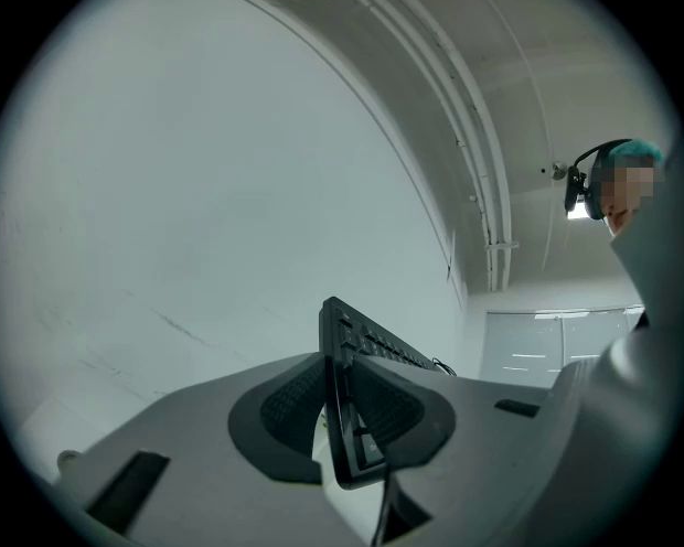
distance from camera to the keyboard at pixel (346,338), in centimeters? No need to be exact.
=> 12 cm
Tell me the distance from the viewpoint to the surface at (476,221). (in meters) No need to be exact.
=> 2.23 m
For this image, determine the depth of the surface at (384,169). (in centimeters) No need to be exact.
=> 71 cm
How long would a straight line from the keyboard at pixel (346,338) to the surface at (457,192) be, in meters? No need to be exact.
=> 3.01 m
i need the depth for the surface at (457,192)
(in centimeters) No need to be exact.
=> 214 cm
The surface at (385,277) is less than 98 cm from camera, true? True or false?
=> true
